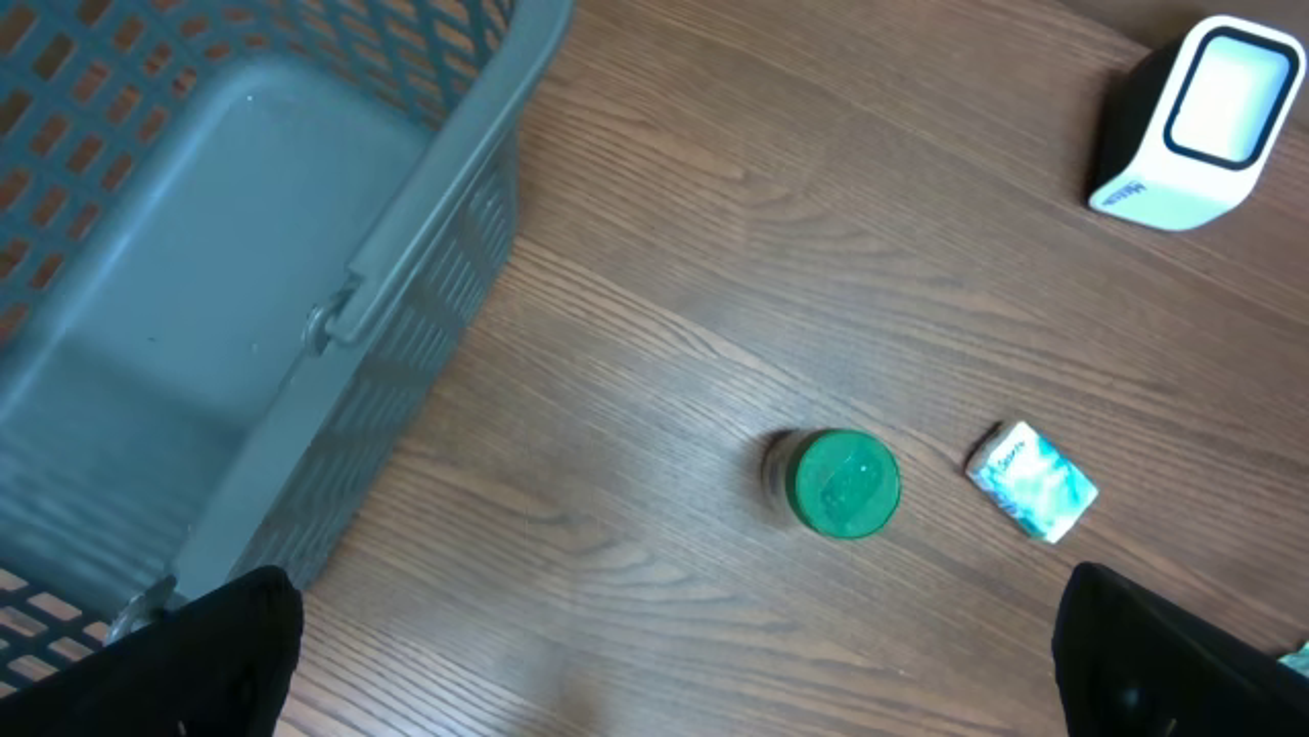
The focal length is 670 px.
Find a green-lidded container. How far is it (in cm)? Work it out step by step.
Position in the image: (829, 467)
Edge pixels: (830, 430), (830, 537)
Size in pixels = 537 - 430 = 107 px
Real size ≈ 6.3 cm
Depth = focal length · real size / size in pixels = 670 · 6.3 / 107 = 39.4 cm
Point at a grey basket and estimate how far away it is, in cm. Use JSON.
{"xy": [260, 164], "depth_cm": 46.9}
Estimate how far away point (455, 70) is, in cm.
38.9
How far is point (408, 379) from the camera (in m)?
0.372
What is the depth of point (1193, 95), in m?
0.453
